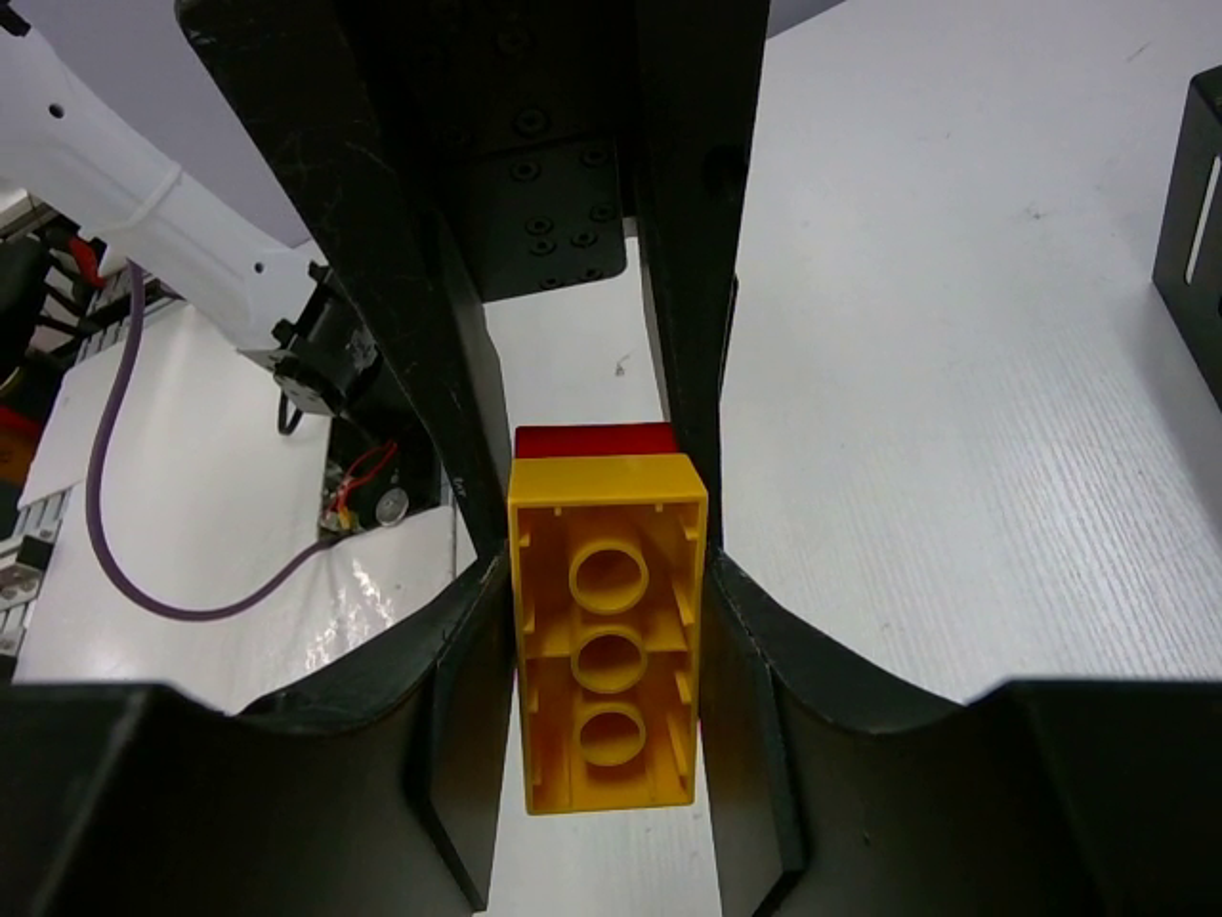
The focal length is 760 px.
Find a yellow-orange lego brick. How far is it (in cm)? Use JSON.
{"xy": [604, 526], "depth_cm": 12.3}
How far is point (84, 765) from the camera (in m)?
0.032
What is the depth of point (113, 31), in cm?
61.0
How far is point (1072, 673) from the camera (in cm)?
33.1
